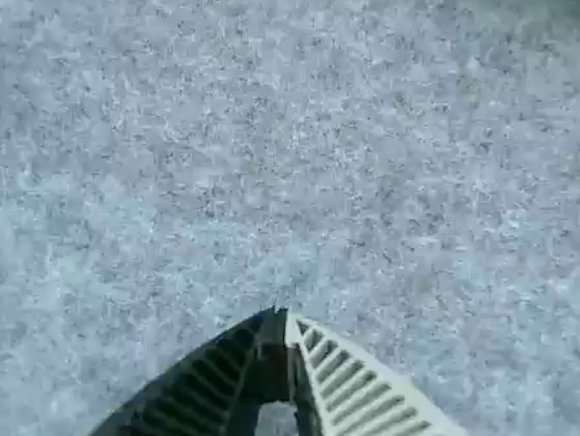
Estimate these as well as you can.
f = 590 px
Please report the distance between the lens and the spot at (349, 246). Report lengths in centimetres. 12.6 centimeters
From where this photo was taken, how far away is the spot at (572, 311) (centimetres)? 12.3 centimeters
Which is the closer of the two, the spot at (488, 75) or the spot at (134, 420)? The spot at (134, 420)
In this picture, how far from the camera is the spot at (417, 149) (centimetres)? 12.7 centimeters
At what distance from the camera does the spot at (389, 93) appear (centimetres)? 12.9 centimeters
What is the depth value of the spot at (392, 193) (centimetres)? 12.7 centimeters
I'd like to know the distance between the spot at (488, 75) and the spot at (417, 149). Report lengths in centimetres. 2.2 centimeters
